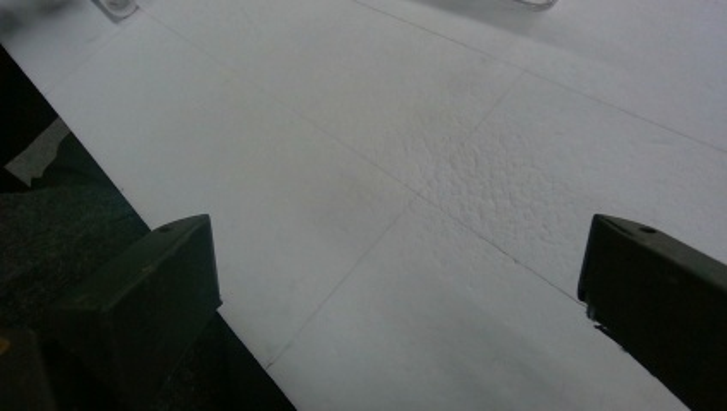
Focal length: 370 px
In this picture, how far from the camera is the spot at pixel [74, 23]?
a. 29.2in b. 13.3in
b. 13.3in
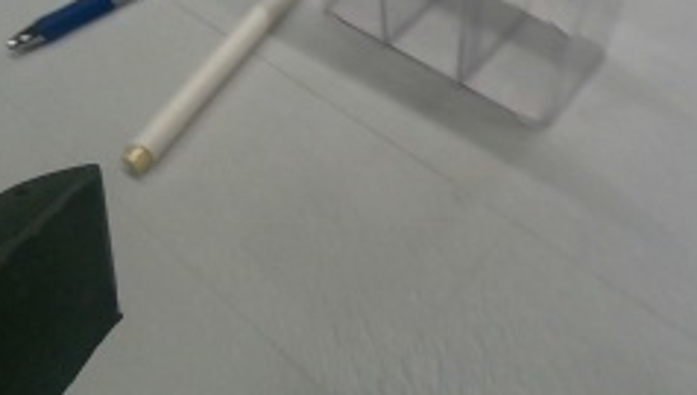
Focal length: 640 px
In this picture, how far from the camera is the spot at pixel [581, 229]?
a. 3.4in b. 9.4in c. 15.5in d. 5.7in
b. 9.4in
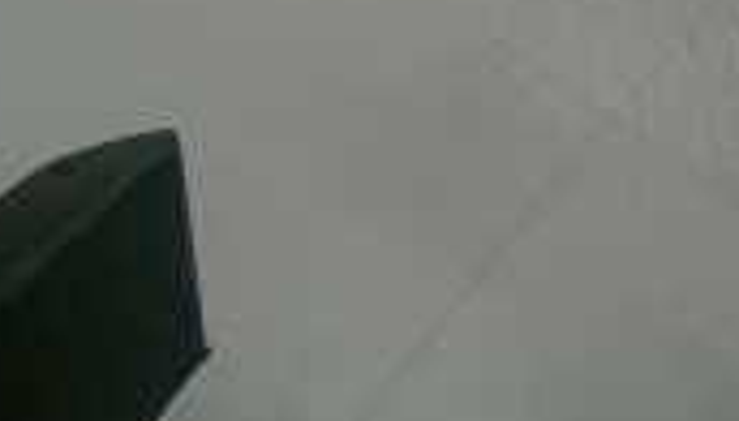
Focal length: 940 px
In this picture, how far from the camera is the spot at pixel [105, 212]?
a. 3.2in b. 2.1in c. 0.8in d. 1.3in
a. 3.2in
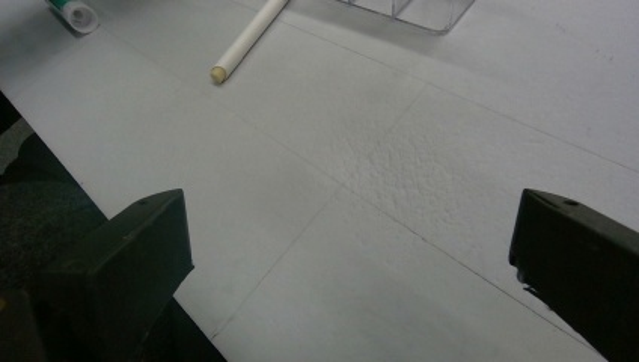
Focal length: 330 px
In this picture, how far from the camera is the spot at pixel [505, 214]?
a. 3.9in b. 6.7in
b. 6.7in
